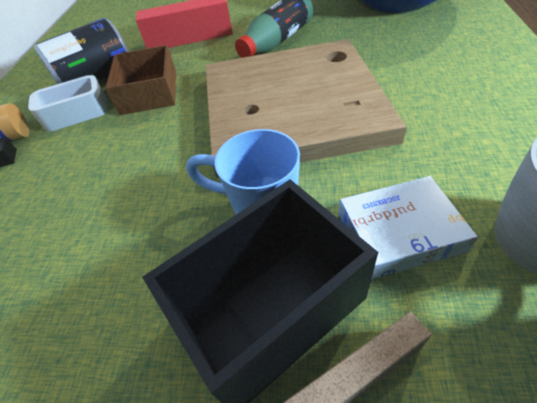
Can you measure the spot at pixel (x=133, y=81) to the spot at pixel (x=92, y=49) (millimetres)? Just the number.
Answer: 66
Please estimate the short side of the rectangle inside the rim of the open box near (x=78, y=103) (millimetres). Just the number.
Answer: 40
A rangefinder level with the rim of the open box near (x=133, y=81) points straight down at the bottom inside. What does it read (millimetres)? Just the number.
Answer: 40
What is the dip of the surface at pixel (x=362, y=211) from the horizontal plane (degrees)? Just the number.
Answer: 0
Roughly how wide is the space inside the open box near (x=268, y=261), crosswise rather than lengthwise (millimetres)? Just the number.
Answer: 76
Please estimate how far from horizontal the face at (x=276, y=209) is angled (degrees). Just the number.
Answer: 90
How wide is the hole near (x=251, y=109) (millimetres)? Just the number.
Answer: 19
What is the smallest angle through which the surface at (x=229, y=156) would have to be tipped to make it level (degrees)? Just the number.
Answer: 85
